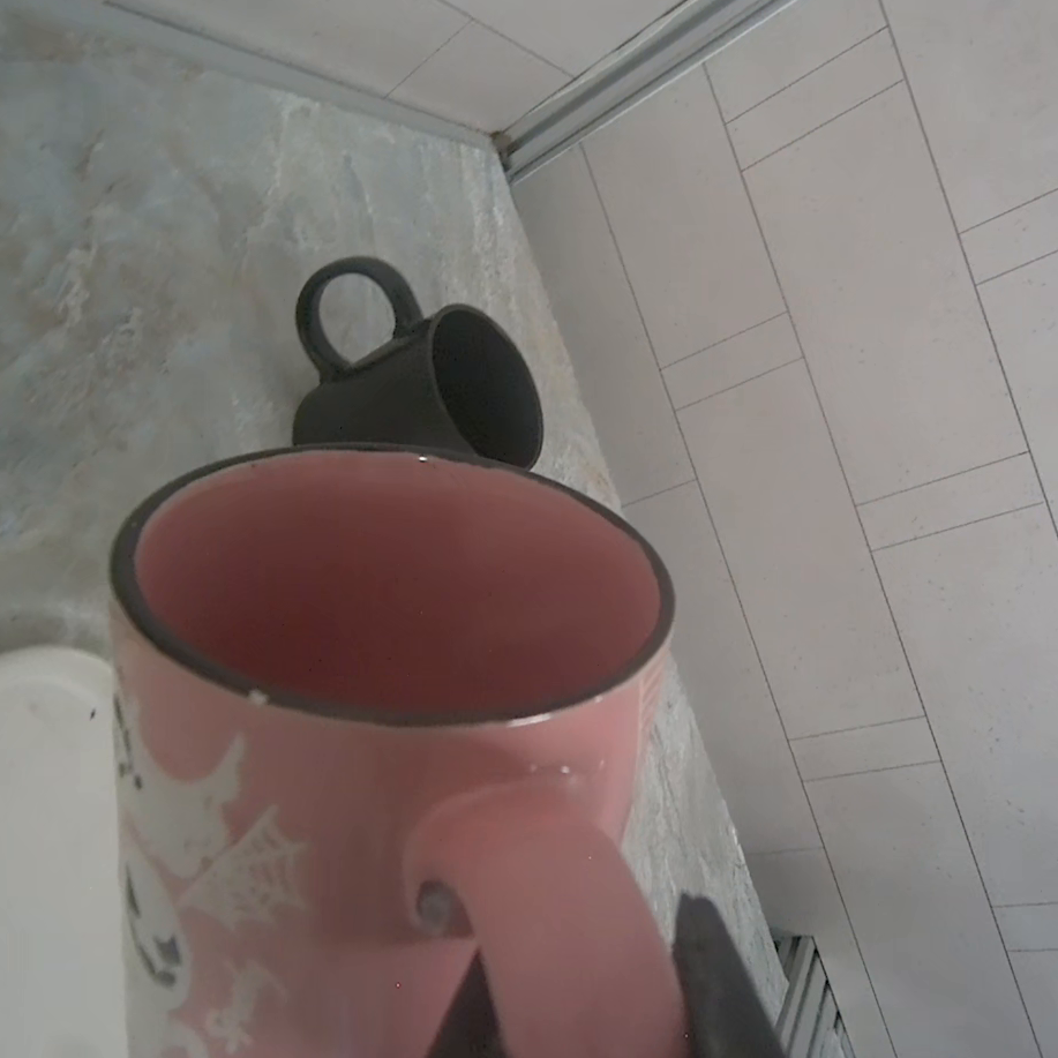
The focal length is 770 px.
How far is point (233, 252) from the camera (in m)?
0.39
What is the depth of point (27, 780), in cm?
25.2
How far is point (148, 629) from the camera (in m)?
0.09
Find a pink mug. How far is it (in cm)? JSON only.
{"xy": [315, 725], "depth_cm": 8.6}
